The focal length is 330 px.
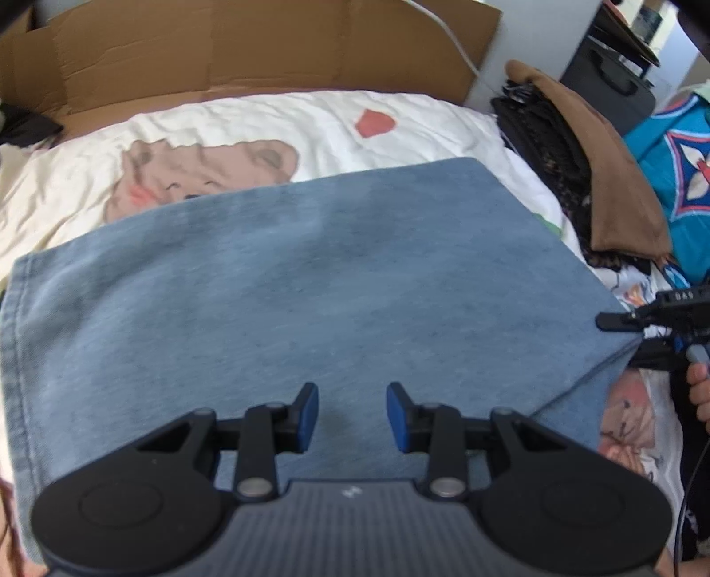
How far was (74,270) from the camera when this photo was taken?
0.165 metres

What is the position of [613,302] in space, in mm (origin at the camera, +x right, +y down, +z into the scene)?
(260, -13, 251)

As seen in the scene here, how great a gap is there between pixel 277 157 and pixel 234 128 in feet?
0.277

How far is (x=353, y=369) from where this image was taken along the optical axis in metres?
0.195

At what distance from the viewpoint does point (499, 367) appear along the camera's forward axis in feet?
0.692

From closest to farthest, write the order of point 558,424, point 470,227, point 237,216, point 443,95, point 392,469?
point 392,469, point 558,424, point 237,216, point 470,227, point 443,95

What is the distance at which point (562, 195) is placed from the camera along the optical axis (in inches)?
13.93

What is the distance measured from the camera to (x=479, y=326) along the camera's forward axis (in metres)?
0.232

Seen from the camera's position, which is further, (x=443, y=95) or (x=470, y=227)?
(x=443, y=95)

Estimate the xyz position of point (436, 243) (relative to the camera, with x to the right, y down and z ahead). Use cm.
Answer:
(7.3, -6.2, 27.0)

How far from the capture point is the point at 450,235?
0.910ft

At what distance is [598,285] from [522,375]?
160mm

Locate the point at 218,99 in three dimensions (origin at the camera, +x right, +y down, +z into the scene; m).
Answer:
(-0.206, -0.336, 0.399)

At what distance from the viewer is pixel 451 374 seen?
0.671ft

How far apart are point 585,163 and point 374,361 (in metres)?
0.365

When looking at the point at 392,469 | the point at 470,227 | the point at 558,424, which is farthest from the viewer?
the point at 470,227

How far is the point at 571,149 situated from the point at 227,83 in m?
0.520

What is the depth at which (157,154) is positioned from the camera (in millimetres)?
288

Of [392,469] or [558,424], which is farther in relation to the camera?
[558,424]

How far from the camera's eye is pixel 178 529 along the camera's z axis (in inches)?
1.72

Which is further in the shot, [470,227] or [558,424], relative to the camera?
[470,227]

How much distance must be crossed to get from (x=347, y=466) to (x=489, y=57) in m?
0.610

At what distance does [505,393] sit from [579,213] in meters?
0.294
